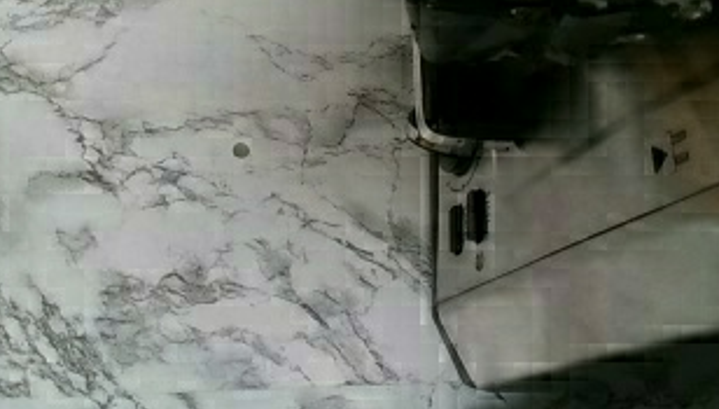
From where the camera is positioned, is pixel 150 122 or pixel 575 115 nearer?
pixel 575 115

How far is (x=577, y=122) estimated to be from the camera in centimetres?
16.5

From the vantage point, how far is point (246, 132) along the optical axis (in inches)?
10.70

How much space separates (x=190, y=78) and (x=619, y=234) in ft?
0.588

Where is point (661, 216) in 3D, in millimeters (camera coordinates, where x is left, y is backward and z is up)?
(-58, -137, -2)

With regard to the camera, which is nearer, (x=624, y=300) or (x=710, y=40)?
(x=710, y=40)

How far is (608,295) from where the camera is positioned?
15.7cm

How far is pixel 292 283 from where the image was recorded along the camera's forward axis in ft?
0.851

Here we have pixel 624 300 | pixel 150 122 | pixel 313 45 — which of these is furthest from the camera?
pixel 313 45

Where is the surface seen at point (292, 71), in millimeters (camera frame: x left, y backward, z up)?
(26, -284, 52)

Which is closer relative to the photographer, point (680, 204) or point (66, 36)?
point (680, 204)

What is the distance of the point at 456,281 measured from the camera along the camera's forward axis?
22.6cm

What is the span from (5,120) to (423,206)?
15.3cm

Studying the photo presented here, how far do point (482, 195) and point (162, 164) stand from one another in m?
0.118

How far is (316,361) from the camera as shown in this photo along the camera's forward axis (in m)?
0.253

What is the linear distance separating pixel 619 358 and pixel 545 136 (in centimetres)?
5.6

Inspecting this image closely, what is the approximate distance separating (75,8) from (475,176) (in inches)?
6.37

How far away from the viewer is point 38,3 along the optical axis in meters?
0.266

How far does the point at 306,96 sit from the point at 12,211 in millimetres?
112

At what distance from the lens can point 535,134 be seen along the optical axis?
0.606ft

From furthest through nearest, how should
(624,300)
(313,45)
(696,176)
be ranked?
(313,45) → (624,300) → (696,176)

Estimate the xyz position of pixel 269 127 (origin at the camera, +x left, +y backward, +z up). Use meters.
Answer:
(0.034, -0.275, 0.029)

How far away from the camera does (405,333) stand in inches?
10.38
